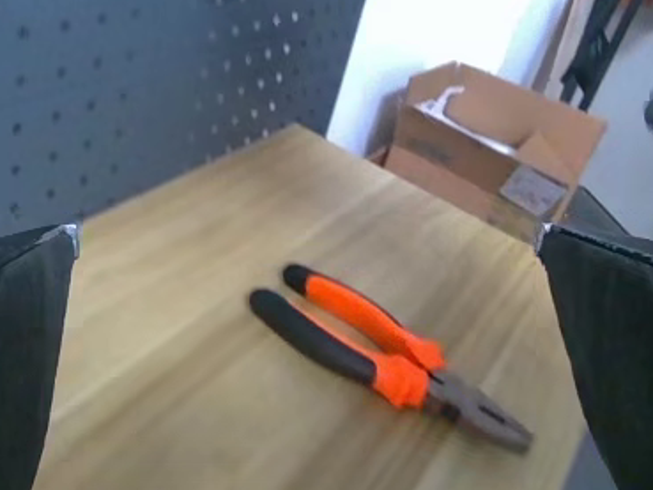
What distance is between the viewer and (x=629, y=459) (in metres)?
0.088

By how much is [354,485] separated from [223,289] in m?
0.133

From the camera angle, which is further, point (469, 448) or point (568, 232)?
point (469, 448)

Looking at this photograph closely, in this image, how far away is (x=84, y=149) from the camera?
37.5 centimetres

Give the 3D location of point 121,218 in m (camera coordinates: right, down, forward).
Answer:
(-0.127, -0.016, 0.422)

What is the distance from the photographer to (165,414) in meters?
0.317

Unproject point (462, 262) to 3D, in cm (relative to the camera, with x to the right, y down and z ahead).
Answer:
(9.2, 1.1, 49.4)

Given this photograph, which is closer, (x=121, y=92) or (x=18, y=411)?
(x=18, y=411)

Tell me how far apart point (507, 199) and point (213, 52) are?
0.713 metres

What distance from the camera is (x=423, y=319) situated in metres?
0.429

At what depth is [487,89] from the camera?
1.280m

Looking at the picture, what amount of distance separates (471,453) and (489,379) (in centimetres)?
5.7

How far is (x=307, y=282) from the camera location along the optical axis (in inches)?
16.10

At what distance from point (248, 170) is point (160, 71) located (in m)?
0.130

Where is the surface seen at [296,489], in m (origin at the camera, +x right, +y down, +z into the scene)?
(-0.014, 0.104, 0.307)

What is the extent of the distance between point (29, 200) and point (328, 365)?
0.590 feet

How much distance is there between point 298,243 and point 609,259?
0.368 m

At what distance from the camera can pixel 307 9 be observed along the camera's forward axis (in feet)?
1.666

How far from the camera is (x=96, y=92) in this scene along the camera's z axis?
1.178ft

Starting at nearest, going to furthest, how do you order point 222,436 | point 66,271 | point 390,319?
point 66,271
point 222,436
point 390,319

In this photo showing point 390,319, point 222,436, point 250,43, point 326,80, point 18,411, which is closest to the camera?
point 18,411

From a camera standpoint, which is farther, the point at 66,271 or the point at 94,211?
the point at 94,211

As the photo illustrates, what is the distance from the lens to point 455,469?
34.3 cm
